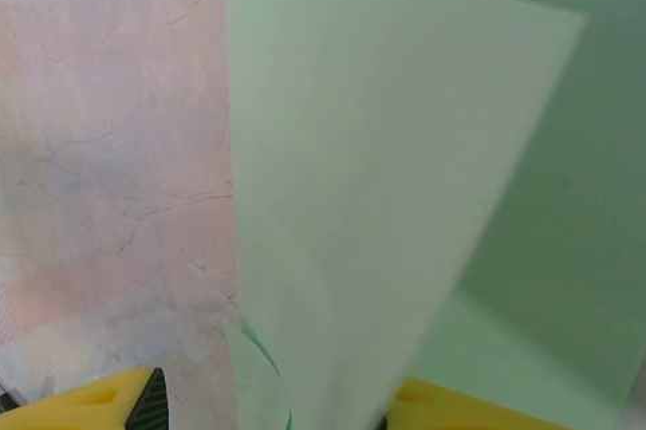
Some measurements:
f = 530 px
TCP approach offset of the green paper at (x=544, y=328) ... 0.9 centimetres.
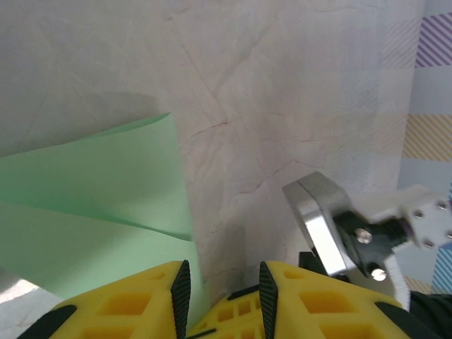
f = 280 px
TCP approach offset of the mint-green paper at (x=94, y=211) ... 2.3 centimetres.
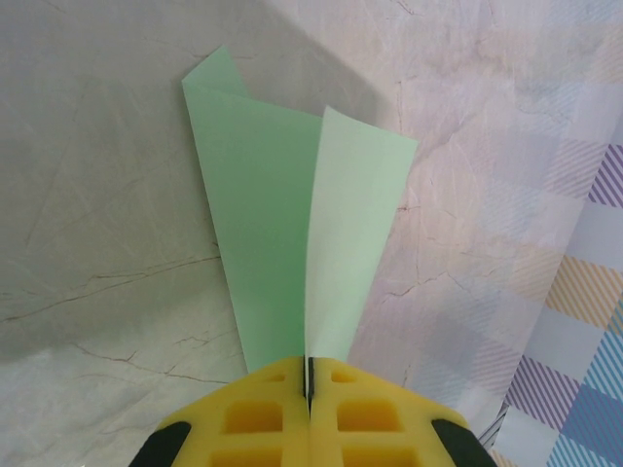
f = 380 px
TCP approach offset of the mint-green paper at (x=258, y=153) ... 3.4 centimetres.
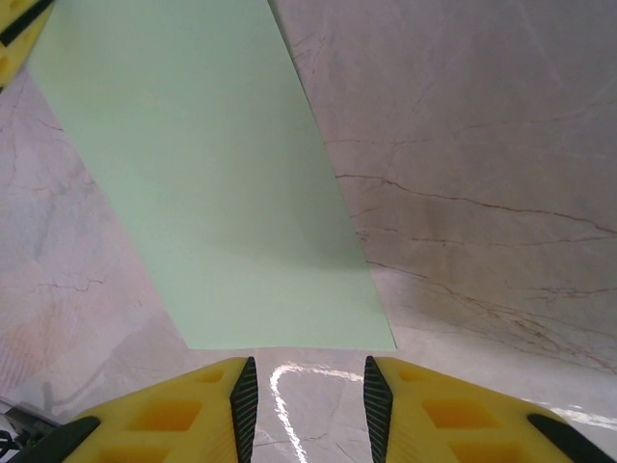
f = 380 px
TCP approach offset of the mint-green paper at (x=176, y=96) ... 5.0 centimetres.
